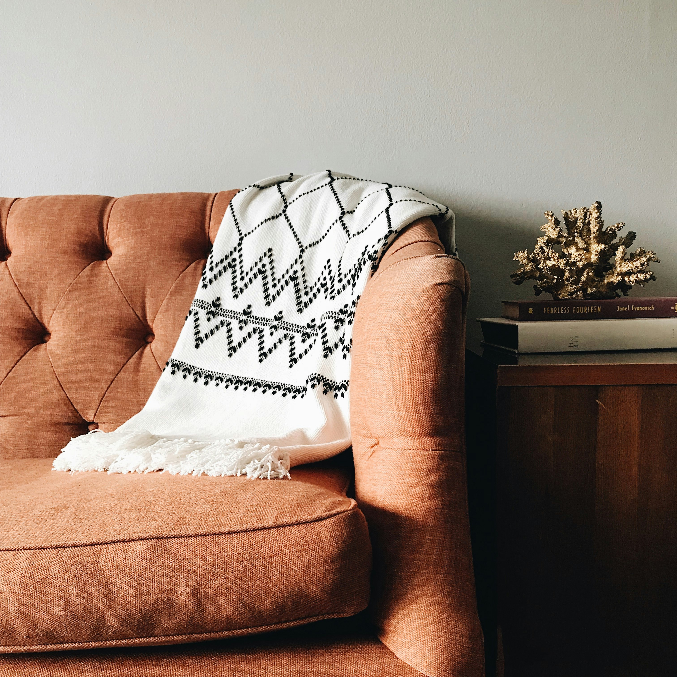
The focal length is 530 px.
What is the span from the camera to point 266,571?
0.52 metres

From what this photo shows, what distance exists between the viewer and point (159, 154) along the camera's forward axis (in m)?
1.33

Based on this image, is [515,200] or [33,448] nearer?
[33,448]

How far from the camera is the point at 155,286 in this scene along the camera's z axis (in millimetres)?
1104

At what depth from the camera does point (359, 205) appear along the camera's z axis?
3.43 ft

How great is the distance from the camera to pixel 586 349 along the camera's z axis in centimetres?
88

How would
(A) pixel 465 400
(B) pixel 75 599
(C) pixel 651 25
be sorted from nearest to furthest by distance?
(B) pixel 75 599
(A) pixel 465 400
(C) pixel 651 25

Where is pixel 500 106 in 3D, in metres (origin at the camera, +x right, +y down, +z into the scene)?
(0.38, -0.55, 1.26)

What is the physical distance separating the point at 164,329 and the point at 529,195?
0.89 meters

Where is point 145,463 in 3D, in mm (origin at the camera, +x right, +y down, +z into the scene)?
(-275, 178, 764)

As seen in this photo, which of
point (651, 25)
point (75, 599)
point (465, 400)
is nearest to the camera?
point (75, 599)

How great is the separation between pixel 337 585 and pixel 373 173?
1007 mm

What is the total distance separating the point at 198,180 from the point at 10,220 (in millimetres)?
424

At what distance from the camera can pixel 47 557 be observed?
528mm

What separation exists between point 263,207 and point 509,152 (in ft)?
1.99

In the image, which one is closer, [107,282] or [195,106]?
[107,282]

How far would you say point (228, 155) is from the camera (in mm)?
1317

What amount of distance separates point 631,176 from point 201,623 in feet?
4.22

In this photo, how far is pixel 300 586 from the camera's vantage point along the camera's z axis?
52cm

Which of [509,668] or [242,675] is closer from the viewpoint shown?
[242,675]

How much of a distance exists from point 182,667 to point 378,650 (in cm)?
20

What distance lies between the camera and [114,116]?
4.37 ft

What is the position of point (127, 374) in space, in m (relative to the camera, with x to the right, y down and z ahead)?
(-0.42, 0.07, 1.07)
